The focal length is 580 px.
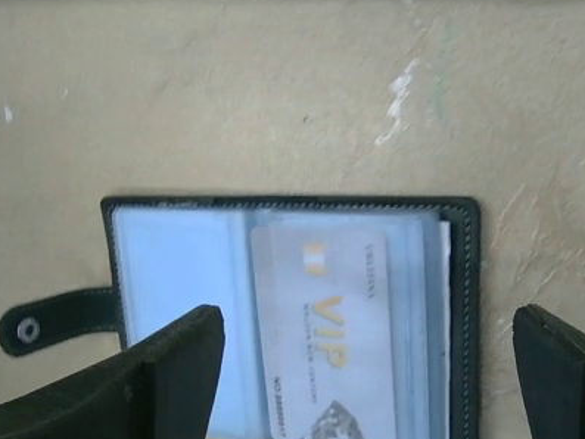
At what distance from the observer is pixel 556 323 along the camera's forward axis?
11.9cm

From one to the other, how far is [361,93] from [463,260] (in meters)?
0.066

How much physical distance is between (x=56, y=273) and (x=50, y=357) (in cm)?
4.6

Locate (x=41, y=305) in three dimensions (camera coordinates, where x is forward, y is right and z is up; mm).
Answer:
(244, -99, -35)

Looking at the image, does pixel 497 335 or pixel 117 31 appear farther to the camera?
pixel 117 31

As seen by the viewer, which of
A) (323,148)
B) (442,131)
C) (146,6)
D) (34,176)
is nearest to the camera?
(442,131)

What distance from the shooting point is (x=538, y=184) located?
17.3cm

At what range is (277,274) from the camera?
0.696ft

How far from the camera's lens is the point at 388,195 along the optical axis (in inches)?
7.79

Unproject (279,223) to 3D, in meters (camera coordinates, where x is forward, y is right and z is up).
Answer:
(0.209, -0.004, -0.002)

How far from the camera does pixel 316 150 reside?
0.209 metres

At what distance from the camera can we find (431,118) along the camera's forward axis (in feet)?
0.613

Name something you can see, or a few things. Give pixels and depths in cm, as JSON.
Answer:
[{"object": "pale vip card", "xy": [330, 345], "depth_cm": 20.3}]

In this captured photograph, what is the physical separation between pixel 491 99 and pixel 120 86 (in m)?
0.150

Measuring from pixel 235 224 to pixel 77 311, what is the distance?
3.44 inches

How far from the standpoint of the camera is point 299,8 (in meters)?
0.204

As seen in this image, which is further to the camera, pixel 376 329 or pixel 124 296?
pixel 124 296

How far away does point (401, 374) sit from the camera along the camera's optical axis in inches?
7.45
